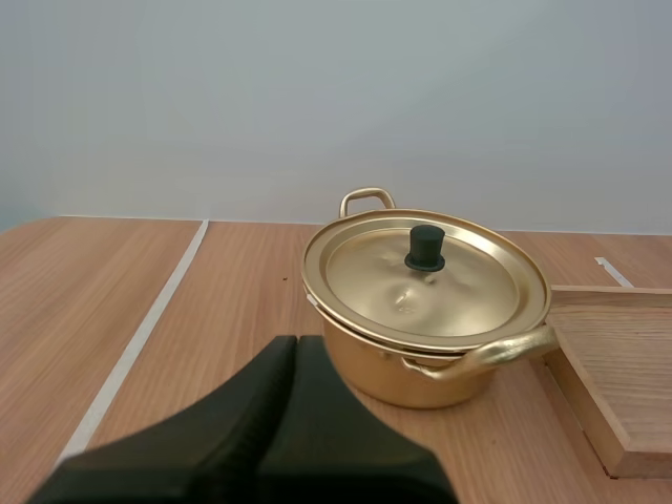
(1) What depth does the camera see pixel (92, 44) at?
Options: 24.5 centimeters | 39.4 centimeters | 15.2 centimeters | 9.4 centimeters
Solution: 39.4 centimeters
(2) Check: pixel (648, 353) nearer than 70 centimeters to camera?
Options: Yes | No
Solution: Yes
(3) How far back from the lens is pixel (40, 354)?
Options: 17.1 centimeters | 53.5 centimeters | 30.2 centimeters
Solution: 30.2 centimeters
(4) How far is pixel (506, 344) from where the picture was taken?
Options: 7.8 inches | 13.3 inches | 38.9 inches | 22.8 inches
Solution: 7.8 inches
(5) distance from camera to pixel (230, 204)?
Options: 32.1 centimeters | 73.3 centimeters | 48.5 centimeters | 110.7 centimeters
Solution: 48.5 centimeters
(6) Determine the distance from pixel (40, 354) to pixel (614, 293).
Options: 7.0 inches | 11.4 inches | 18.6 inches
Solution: 18.6 inches
